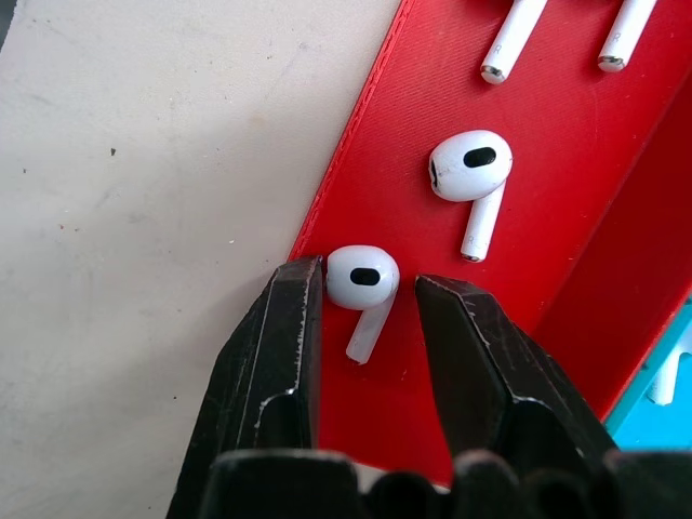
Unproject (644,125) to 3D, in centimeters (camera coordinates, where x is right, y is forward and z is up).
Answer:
(7.4, 10.3, 3.2)

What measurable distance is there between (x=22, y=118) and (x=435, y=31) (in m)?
0.091

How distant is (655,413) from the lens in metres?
0.126

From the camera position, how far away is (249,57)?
94 mm

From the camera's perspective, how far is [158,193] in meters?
0.098

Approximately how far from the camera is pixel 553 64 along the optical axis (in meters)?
0.097

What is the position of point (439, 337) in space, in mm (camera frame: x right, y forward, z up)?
(20, 86, -16)

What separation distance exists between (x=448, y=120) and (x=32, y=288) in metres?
0.104

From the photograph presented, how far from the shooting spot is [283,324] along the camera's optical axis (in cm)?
6.9

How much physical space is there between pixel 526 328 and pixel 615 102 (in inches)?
2.33

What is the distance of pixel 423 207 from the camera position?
103mm

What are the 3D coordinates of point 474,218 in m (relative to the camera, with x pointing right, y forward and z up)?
(0.031, 0.100, 0.009)

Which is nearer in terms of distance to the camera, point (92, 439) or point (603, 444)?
point (603, 444)

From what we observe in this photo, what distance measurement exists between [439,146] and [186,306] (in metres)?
0.071

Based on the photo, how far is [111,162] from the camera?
9.5 centimetres

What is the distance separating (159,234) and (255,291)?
26 mm

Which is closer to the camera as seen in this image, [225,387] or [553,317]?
[225,387]

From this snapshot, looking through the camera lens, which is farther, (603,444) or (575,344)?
(575,344)

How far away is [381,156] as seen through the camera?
99mm

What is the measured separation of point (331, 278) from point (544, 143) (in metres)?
0.060

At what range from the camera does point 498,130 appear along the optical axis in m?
0.100
